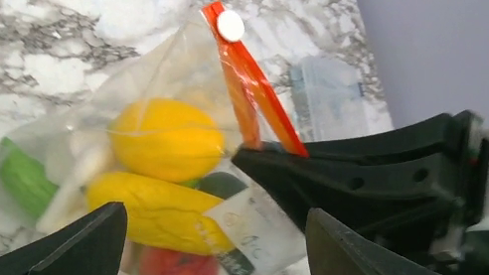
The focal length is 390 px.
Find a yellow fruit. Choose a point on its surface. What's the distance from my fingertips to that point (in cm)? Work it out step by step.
Where the fingertips would meet: pixel (212, 218), depth ≈ 14.9 cm
Yellow fruit: pixel (163, 139), depth ≈ 26.1 cm
Forward = object depth − fingertip depth = 26.1 − 14.9 = 11.2 cm
Right of the fingertips ≈ -3.8 cm
Down from the fingertips ≈ -3.9 cm
Distance = √(forward² + right² + down²) = √(11.2² + (-3.8)² + (-3.9)²) = 12.5 cm
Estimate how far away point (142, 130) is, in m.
0.267
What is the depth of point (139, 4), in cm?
45.7
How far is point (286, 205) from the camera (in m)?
0.244
